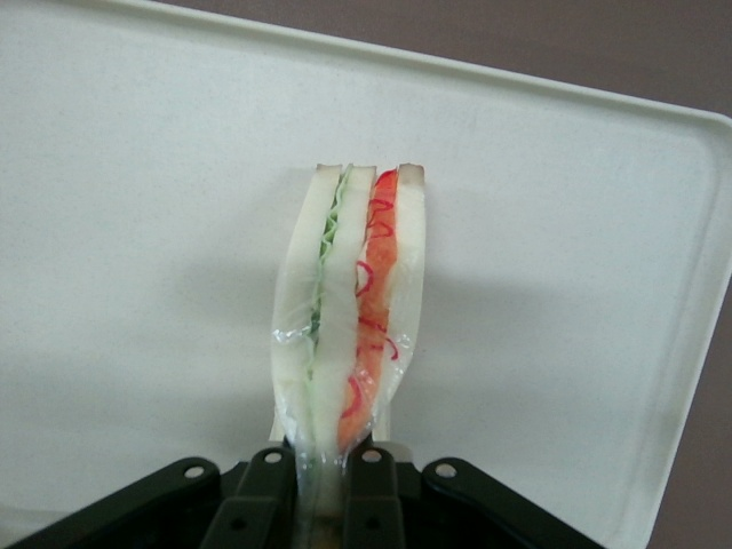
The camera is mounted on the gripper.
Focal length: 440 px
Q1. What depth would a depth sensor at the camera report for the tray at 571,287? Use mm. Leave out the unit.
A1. 235

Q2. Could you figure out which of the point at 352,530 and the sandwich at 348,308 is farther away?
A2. sandwich at 348,308

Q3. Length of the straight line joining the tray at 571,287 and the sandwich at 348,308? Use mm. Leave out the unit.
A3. 151

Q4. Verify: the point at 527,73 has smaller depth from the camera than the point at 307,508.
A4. No

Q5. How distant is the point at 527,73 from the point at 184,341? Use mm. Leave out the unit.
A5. 214

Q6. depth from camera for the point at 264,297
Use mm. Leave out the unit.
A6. 221

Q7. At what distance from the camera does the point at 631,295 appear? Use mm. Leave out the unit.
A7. 240

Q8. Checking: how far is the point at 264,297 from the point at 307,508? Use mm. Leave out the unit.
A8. 121

